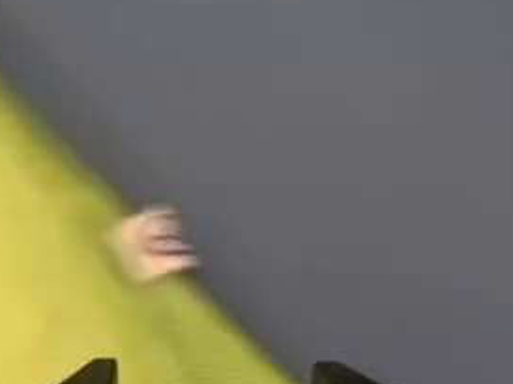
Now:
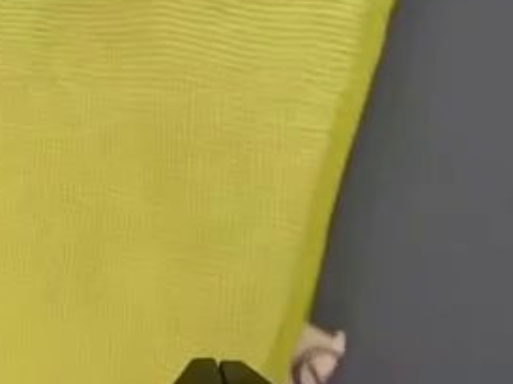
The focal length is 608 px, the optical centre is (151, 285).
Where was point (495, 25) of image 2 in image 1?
out of view
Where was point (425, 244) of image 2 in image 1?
[182, 175]
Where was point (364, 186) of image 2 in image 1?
[129, 148]
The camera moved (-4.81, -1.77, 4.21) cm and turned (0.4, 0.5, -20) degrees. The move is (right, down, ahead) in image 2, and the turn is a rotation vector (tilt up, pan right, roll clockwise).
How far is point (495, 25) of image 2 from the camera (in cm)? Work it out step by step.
In image 1: out of view, so can't triangulate
Depth ~ 14.7 cm
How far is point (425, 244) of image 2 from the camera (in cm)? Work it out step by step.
In image 1: (182, 175)
Lens distortion: small
Without the rotation = (182, 175) rotated by (-0.4, -0.5, 20) degrees = (212, 196)
Shift in x = 212 - 425 = -213 px
Pixels from centre = 212 - 151 = 61 px
Depth = (focal length * move right - pixels from centre * move ahead) / shift = (608 * (-4.81) - 61 * 4.21) / (-213) = (-2924.48 - 256.81) / (-213) = -3181.29 / (-213) = 14.9 cm
